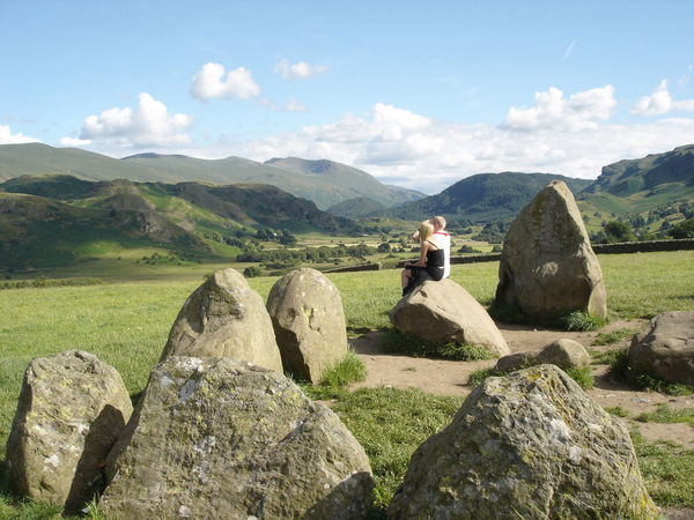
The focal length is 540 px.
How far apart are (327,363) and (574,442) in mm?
7504

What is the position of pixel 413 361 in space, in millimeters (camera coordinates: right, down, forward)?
(1698, 2585, 13766)

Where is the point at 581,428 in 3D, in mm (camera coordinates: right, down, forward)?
(2215, 1592, 5098)

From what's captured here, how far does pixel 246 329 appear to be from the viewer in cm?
957

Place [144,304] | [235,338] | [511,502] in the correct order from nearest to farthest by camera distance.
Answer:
[511,502], [235,338], [144,304]

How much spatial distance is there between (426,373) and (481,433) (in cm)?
781

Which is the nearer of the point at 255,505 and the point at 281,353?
the point at 255,505

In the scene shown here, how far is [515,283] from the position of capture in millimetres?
18469

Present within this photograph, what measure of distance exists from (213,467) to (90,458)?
6.60ft

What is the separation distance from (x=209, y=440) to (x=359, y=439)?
10.5 feet

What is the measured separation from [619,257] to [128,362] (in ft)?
117

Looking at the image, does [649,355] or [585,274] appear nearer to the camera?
[649,355]

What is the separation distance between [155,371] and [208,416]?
920 millimetres

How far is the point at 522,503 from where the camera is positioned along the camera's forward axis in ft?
15.3

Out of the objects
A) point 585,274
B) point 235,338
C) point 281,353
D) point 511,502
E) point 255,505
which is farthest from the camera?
point 585,274

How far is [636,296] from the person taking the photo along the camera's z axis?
19625mm

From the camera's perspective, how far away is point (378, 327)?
57.8 ft

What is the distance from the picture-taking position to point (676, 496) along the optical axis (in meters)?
6.47

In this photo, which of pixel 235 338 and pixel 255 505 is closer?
pixel 255 505

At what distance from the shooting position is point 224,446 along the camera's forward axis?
19.4 ft

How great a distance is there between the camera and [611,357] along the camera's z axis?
1245 centimetres

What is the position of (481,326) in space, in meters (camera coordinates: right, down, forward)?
(3.61, 1.78, 14.45)

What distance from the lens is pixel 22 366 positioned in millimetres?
13625
